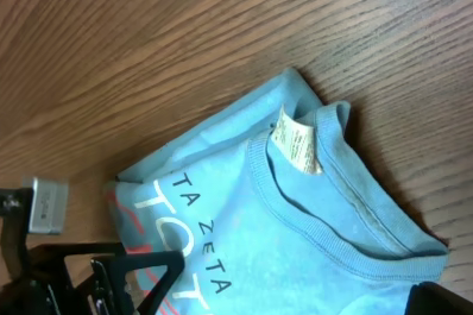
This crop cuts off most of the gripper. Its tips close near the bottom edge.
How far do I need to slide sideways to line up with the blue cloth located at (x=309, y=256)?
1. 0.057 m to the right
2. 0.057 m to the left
1
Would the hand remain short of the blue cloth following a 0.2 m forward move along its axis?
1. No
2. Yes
1
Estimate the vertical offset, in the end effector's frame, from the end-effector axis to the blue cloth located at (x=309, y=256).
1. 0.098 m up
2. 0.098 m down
2
